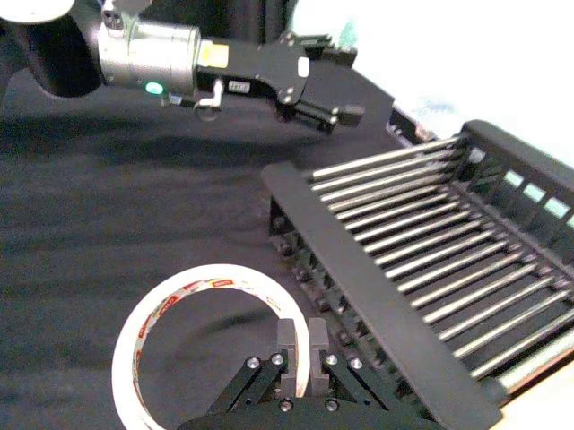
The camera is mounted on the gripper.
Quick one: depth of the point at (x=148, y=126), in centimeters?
49.6 centimeters
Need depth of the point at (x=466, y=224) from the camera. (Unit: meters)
0.378 meters
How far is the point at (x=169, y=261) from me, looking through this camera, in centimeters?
32.0 centimeters
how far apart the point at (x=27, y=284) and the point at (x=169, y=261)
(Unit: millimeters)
115 millimeters
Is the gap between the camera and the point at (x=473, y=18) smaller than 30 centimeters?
No
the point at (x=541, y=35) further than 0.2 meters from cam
Yes
